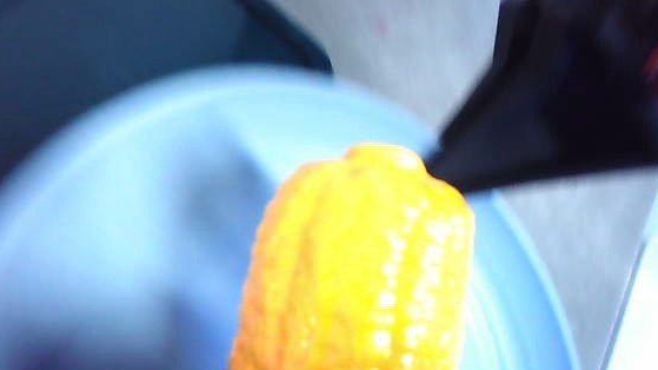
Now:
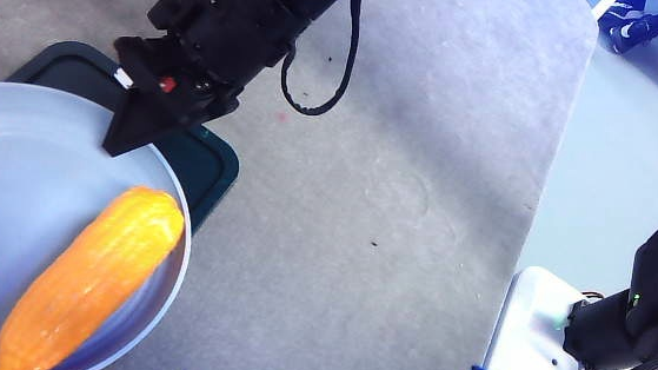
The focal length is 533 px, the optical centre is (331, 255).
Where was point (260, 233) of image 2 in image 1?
hidden
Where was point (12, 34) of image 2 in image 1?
out of view
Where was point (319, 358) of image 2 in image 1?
hidden
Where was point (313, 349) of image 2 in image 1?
hidden
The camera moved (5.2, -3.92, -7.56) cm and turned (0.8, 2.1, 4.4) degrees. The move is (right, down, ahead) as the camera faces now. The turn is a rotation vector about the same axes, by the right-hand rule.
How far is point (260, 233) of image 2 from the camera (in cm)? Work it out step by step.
Same point in image 1: hidden, so can't triangulate
Depth: about 41.7 cm
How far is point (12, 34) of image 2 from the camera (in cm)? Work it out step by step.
Same point in image 1: out of view, so can't triangulate
Depth: about 40.3 cm
